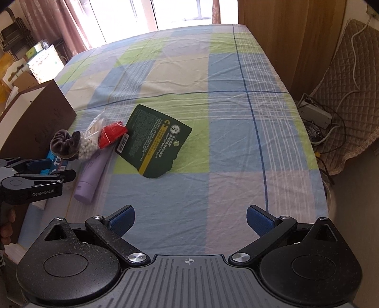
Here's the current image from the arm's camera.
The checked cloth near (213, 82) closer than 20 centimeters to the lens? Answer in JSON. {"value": false}
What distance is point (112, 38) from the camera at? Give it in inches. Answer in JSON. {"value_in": 57.8}
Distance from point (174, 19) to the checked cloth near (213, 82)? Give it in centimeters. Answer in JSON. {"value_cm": 192.1}
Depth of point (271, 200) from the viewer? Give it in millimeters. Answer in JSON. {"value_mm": 204}
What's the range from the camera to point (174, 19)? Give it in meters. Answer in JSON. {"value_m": 1.524}
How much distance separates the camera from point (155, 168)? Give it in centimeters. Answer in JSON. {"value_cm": 24.4}
